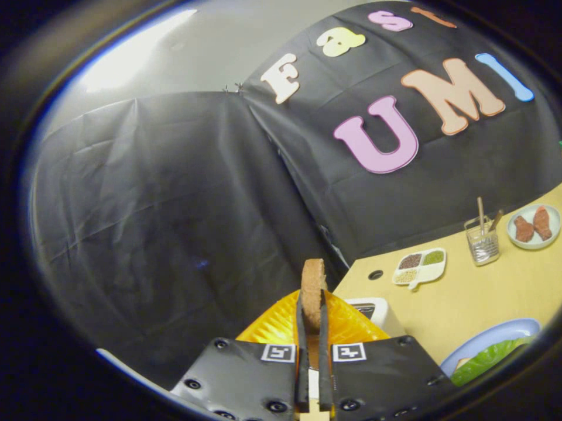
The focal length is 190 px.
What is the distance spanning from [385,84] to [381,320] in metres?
0.841

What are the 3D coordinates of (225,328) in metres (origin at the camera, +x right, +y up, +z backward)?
(-0.207, -0.443, -0.505)

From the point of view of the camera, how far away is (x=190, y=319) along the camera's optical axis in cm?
46.7

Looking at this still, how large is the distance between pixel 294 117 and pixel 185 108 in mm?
625

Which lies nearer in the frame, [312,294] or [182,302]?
[312,294]

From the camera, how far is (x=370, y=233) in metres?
0.790

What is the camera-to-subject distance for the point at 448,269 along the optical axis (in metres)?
0.330

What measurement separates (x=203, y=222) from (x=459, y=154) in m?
0.958

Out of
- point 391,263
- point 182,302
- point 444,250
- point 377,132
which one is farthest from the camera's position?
point 377,132

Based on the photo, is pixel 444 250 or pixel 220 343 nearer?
pixel 220 343

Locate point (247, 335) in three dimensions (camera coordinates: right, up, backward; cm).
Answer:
(-2.1, -7.4, -7.8)

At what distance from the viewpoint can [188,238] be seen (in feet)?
1.983

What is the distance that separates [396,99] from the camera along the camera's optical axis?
0.507 meters

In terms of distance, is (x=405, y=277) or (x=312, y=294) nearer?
(x=312, y=294)

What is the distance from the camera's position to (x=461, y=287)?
246 mm

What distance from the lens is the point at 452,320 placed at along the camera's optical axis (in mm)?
188

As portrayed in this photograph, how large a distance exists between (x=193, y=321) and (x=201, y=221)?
0.401 meters

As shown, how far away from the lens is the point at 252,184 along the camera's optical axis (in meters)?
0.826

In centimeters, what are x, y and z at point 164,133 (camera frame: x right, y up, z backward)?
(-57.1, 41.6, -71.3)

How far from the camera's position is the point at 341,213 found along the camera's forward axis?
86.6 cm

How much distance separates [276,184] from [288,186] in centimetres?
6.8

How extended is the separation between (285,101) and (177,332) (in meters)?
1.234

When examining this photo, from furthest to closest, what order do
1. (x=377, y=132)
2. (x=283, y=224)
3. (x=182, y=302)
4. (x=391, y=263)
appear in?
(x=283, y=224), (x=377, y=132), (x=391, y=263), (x=182, y=302)
